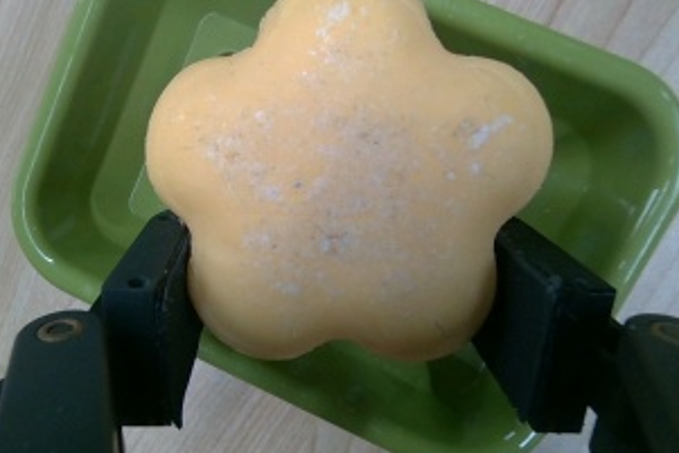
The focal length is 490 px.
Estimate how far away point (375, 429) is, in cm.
10.3
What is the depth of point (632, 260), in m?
0.098
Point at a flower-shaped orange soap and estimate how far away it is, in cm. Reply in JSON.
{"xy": [350, 145], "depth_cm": 6.3}
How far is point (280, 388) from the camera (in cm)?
10.4
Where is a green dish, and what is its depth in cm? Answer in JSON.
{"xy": [163, 14], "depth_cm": 11.8}
